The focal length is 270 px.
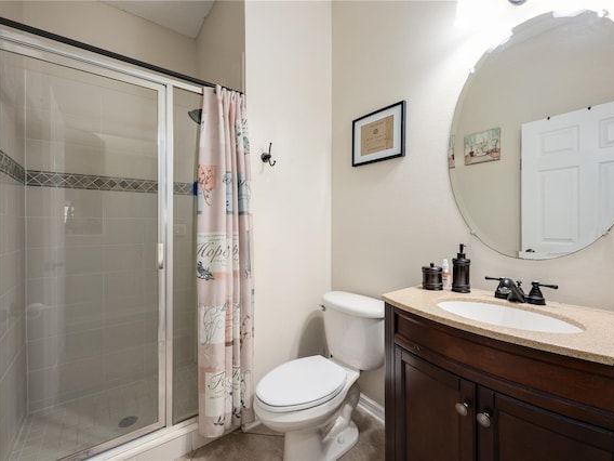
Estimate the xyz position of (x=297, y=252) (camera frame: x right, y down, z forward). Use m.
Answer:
(-0.06, 0.15, 1.85)

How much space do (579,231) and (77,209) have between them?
2420 mm

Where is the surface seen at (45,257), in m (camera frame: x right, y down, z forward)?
(-1.50, 0.15, 1.57)

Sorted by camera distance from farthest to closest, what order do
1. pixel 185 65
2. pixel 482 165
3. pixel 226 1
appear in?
pixel 185 65 → pixel 226 1 → pixel 482 165

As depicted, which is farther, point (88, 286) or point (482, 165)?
point (88, 286)

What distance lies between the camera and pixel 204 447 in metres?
1.48

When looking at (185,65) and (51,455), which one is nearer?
(51,455)

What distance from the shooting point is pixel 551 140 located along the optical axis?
1.04 m

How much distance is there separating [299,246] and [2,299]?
1.45 m

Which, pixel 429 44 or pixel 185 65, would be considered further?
pixel 185 65

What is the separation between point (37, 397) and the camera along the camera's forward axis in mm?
1568

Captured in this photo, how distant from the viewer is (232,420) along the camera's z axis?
149 centimetres

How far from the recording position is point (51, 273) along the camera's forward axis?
1.59 metres

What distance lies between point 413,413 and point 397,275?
722 mm

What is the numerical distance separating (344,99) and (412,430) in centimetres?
188

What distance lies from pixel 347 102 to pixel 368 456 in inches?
82.6

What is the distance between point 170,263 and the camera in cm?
149

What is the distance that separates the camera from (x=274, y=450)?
1.45 meters

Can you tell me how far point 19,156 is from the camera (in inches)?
54.8

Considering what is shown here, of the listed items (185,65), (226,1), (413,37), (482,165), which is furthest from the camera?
(185,65)

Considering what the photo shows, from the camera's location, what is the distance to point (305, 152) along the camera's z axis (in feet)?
6.15

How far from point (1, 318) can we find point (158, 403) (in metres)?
0.81

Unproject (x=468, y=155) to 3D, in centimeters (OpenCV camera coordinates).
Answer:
(76, -35, 128)
